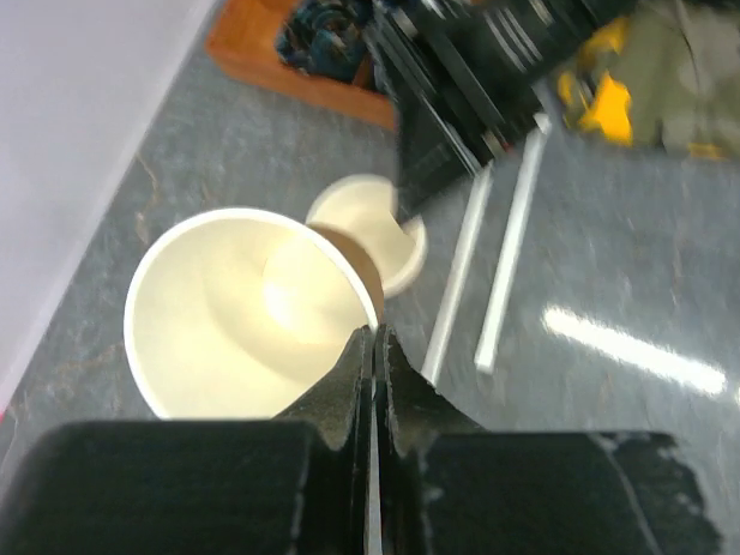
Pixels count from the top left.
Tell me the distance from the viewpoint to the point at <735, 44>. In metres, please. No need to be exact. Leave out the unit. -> 0.38
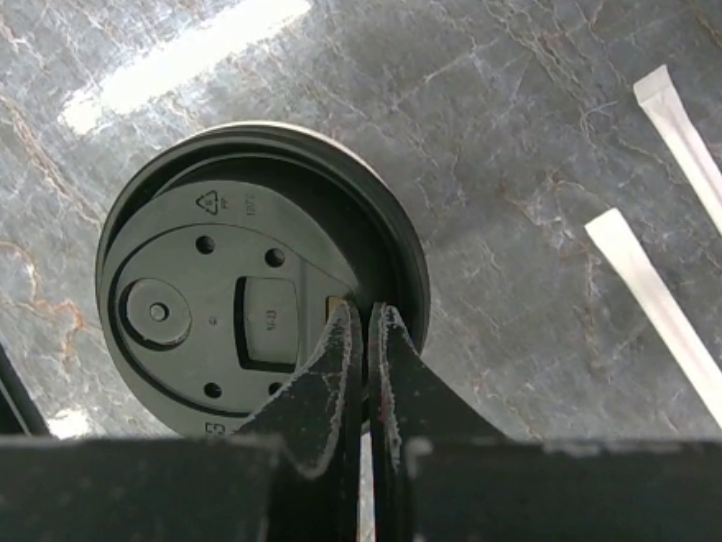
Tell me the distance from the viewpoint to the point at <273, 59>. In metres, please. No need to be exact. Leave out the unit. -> 0.26
